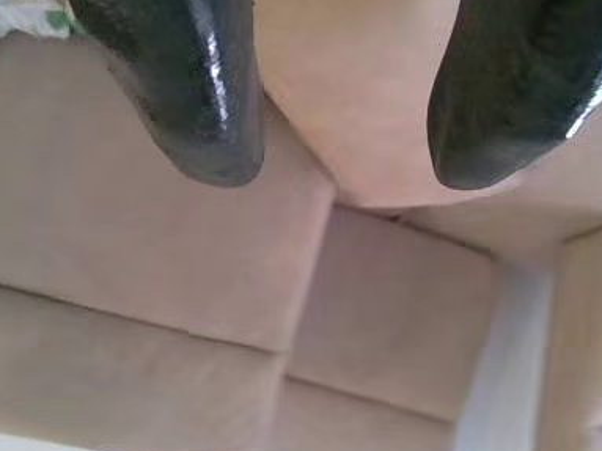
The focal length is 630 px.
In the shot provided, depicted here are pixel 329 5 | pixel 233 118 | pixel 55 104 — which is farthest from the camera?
pixel 55 104

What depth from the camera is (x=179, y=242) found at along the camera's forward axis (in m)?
0.98

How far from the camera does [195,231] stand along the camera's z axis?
0.98 metres

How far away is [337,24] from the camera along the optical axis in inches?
25.70

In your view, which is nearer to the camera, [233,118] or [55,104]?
[233,118]

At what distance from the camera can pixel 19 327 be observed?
93.3 cm

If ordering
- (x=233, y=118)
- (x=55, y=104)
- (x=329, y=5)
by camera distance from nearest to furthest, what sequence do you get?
(x=233, y=118)
(x=329, y=5)
(x=55, y=104)

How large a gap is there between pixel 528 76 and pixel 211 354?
0.97 m

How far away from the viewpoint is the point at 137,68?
0.214ft

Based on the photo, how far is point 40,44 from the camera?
919mm

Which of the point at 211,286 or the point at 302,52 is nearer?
the point at 302,52

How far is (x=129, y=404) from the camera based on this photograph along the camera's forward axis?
0.96 m

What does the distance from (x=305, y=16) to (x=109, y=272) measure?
0.51m

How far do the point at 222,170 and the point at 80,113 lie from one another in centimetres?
91.2

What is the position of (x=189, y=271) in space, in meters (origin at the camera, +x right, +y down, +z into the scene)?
(-0.172, 0.072, 0.983)

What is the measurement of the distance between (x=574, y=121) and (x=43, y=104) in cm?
95.7

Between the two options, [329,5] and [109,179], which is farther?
[109,179]

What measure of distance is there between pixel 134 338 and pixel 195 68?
95.8 centimetres

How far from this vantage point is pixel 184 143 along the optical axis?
0.267 ft

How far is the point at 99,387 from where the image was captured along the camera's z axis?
0.95 m

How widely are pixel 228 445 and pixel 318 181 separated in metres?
0.44

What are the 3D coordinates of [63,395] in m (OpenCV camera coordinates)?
(-0.355, 0.255, 0.939)

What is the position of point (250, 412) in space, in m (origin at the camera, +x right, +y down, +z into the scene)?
(-0.079, 0.300, 1.005)
